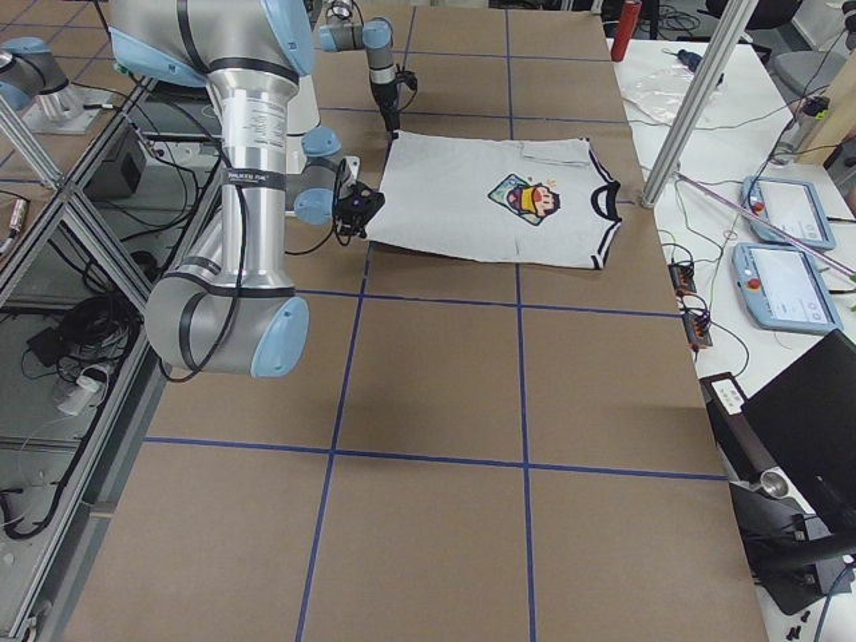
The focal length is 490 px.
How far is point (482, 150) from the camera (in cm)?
158.3
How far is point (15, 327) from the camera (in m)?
2.060
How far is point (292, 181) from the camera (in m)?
0.970
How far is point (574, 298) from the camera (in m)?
1.252
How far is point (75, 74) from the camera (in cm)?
187.3
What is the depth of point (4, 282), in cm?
135.8
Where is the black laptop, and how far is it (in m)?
(803, 420), 0.877 m
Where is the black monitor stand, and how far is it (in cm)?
(797, 555), 87.8 cm
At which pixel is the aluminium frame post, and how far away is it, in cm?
(732, 23), 101.6 cm
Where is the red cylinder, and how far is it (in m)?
(629, 20), 1.978 m
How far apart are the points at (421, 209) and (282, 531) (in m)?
0.899
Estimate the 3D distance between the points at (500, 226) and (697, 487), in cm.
78.8
